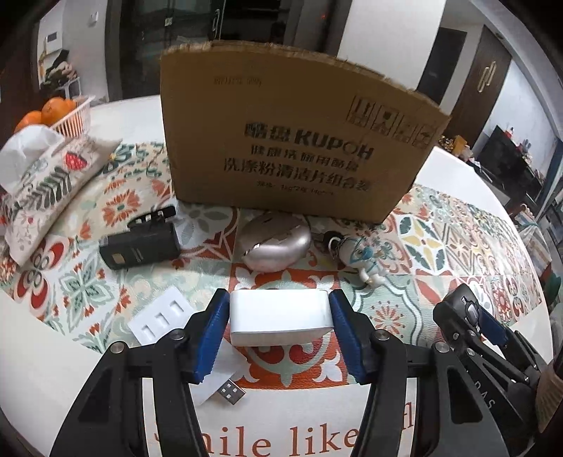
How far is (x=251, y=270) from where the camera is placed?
175 mm

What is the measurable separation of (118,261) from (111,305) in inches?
1.50

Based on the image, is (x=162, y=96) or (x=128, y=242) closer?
(x=162, y=96)

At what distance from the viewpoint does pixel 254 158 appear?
0.160m

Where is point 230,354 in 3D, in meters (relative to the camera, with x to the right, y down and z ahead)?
(-0.030, 0.072, 0.119)

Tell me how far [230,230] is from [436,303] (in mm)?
228

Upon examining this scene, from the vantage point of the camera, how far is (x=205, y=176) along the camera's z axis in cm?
17.4

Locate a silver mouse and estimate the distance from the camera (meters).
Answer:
(276, 242), 0.161 meters

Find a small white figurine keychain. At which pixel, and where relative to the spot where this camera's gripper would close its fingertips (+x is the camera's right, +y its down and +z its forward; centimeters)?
(366,260), offset (7.5, -1.6, 4.3)

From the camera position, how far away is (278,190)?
0.190 metres

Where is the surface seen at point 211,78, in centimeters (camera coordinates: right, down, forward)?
(-4.3, -10.3, 10.6)

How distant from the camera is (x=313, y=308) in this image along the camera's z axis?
0.340ft

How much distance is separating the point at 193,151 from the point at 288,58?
0.330 ft

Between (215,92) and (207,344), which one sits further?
(215,92)

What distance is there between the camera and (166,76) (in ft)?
0.323

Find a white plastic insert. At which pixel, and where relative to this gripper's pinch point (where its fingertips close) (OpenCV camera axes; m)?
[160,313], offset (-0.080, 0.015, -0.006)

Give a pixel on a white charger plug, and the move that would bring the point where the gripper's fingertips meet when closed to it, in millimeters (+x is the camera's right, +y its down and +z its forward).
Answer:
(280,316), offset (1, 2, -32)

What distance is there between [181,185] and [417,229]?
285 millimetres

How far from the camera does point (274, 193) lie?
0.194 meters

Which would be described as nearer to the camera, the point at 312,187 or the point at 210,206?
the point at 312,187

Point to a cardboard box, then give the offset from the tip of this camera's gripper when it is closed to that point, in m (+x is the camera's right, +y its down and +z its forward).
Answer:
[289, 141], offset (0.008, -0.107, 0.018)

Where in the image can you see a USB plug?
(230,390)

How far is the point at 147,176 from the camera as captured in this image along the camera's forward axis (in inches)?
8.90
